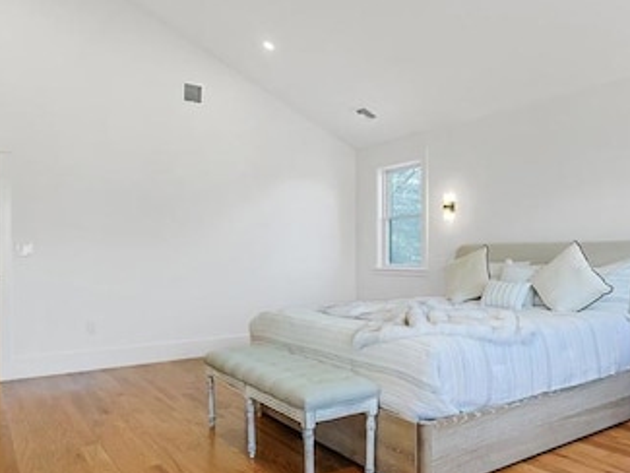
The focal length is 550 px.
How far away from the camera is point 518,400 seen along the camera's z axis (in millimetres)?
2871

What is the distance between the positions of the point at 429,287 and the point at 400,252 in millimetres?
802

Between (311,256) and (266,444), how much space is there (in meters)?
3.81

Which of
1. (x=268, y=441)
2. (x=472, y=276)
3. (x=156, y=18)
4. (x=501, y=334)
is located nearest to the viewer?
(x=501, y=334)

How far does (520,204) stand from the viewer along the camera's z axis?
4987 millimetres

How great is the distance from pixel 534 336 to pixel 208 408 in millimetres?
2360

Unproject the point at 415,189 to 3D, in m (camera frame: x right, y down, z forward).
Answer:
(1.25, -0.57, 6.49)

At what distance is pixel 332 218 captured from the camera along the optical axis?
23.7 feet

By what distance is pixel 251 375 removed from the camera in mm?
3043

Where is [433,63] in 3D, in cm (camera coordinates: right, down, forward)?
(110, -157, 488)

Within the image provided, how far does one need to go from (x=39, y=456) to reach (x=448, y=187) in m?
4.33

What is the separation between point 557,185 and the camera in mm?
4640

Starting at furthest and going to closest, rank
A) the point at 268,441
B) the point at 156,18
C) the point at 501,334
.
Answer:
the point at 156,18 → the point at 268,441 → the point at 501,334

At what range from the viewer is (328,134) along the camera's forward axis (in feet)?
23.5

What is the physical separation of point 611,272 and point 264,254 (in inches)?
158

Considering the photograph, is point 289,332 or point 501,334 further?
point 289,332

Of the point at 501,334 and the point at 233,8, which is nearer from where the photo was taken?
the point at 501,334

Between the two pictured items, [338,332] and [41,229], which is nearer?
[338,332]

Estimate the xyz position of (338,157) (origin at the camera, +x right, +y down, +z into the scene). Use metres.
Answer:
(0.35, -1.03, 7.25)

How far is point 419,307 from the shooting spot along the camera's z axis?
12.3 feet

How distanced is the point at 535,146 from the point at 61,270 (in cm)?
464

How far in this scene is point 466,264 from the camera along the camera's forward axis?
497 centimetres

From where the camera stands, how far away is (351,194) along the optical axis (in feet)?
24.2
